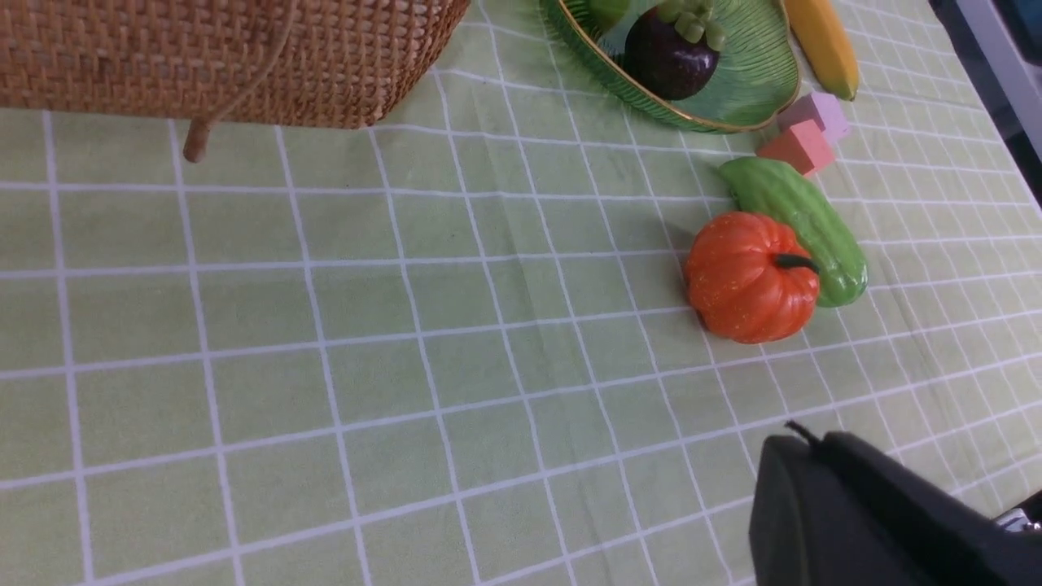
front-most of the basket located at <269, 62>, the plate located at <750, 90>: the basket
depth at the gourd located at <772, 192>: 49.3 centimeters
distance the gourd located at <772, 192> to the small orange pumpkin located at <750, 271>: 9.4 centimeters
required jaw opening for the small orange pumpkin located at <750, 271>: 7.9 centimeters
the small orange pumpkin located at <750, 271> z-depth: 42.6 centimeters
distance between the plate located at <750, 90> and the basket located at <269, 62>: 39.1 centimeters
